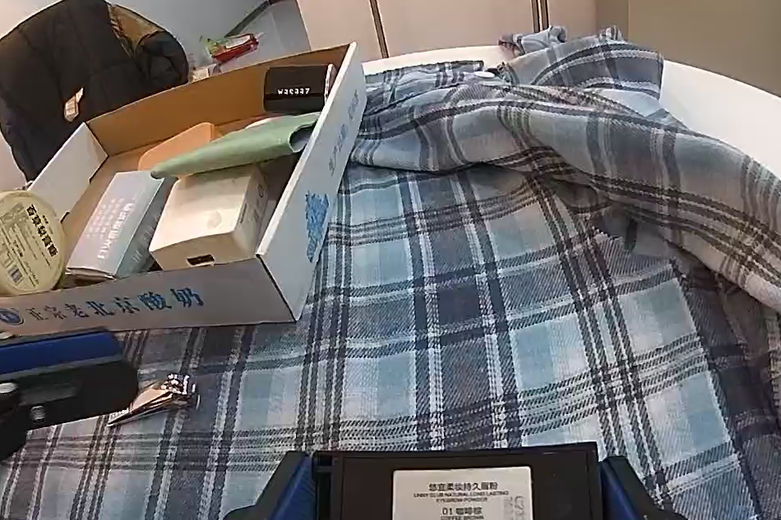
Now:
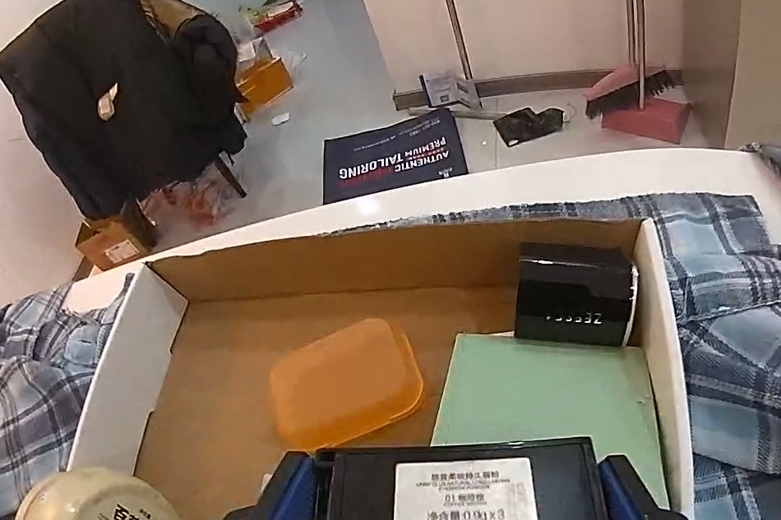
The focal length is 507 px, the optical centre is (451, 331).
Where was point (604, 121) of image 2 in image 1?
hidden
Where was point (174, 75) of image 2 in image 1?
[133, 84]
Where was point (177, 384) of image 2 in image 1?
[88, 196]
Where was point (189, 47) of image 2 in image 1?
[147, 59]
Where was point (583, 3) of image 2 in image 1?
[501, 28]
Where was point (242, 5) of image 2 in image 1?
[204, 35]
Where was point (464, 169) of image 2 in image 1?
hidden
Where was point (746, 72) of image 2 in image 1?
hidden
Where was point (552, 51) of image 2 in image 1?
hidden
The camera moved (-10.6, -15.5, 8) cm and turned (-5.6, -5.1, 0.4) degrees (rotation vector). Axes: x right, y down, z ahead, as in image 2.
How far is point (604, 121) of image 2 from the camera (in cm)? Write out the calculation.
In image 1: hidden, so can't triangulate
Depth ≈ 130.9 cm
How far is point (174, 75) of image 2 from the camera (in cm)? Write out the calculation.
In image 1: (133, 84)
Lens distortion: too large to triangulate
Depth ≈ 100.8 cm
